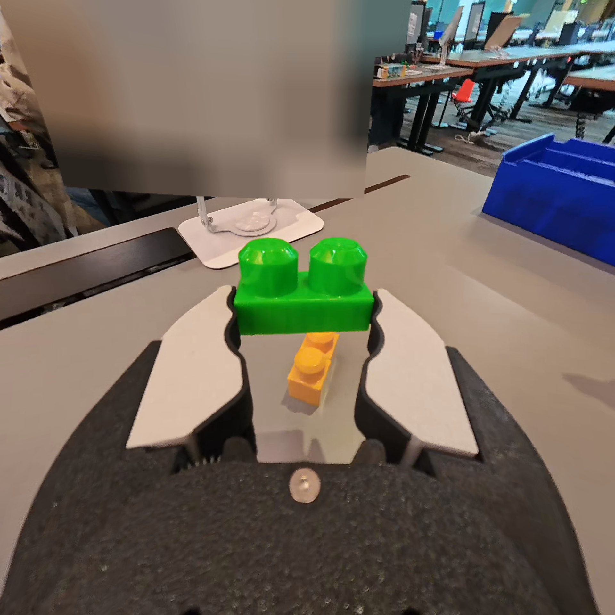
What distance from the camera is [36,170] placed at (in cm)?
250.2

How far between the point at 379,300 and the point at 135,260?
0.416 metres

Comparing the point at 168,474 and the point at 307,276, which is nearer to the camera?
the point at 168,474

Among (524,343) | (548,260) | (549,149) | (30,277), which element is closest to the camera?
(524,343)

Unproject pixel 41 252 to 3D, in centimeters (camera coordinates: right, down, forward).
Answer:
(-42.0, -8.6, 40.7)

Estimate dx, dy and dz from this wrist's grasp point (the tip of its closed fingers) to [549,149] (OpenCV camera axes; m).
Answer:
(0.500, -0.317, 0.389)

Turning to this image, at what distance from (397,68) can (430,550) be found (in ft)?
9.027

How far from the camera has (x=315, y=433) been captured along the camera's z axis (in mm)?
232

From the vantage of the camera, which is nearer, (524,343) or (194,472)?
(194,472)

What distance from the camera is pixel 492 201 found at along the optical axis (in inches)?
19.16

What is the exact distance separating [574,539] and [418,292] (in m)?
0.333

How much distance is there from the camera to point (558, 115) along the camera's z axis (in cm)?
403.8

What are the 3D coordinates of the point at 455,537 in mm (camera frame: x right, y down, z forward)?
(25, 39, 44)

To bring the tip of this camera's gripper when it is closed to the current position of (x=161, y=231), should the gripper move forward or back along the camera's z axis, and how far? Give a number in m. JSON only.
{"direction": "forward", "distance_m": 0.307}

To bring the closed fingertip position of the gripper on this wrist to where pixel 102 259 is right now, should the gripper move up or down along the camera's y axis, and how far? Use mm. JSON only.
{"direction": "up", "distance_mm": 65}

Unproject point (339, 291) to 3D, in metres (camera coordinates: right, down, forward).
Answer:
(0.014, -0.007, 0.116)

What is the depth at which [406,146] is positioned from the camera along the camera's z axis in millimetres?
3064

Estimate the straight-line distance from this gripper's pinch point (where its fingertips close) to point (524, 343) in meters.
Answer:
0.303

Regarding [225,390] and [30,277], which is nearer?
[225,390]

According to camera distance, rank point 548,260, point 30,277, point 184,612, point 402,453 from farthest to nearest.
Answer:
point 548,260 → point 30,277 → point 402,453 → point 184,612

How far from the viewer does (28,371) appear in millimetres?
269

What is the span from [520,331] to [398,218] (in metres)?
0.279

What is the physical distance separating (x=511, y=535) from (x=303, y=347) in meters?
0.205

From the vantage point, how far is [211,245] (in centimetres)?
42.0

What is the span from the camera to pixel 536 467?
57mm

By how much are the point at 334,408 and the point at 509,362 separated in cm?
20.3

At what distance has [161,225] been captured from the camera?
46.7 centimetres
